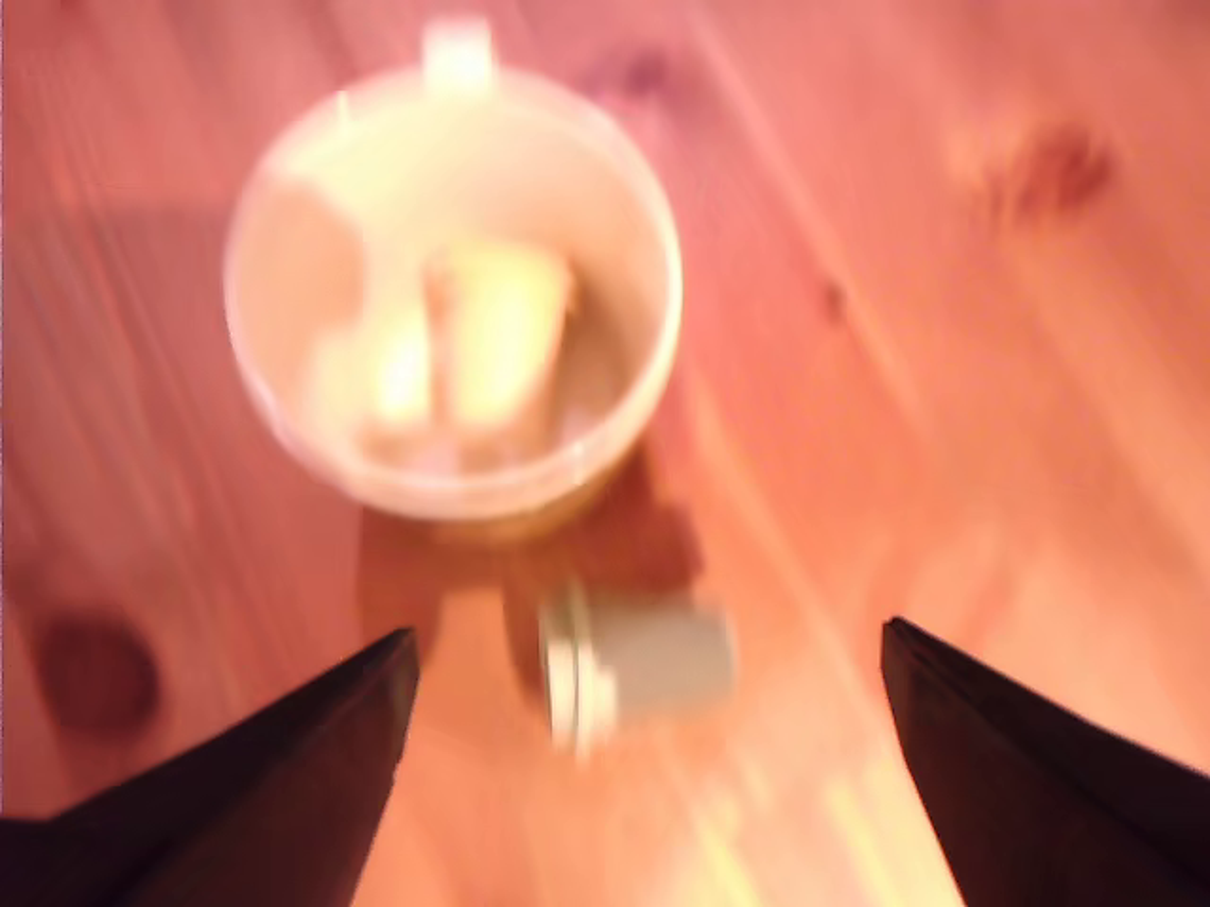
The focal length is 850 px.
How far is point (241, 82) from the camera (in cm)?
25.2
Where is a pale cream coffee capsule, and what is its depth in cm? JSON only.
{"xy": [628, 660], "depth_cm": 19.0}
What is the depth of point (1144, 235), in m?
0.24
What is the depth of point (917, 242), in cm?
24.3
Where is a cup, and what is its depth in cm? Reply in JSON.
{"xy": [450, 146], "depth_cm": 17.6}
